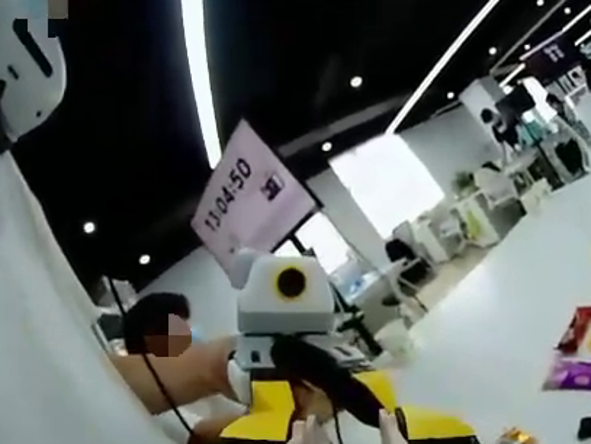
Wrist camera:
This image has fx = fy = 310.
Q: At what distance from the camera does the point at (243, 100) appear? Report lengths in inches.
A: 127.3 in
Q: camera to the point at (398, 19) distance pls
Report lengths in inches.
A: 118.4 in
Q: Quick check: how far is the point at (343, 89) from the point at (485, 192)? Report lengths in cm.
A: 235.4 cm
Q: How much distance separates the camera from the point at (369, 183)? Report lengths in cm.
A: 545.6 cm
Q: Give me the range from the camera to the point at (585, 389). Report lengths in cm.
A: 16.8 cm
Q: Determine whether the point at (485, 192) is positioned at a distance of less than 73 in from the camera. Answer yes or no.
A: No
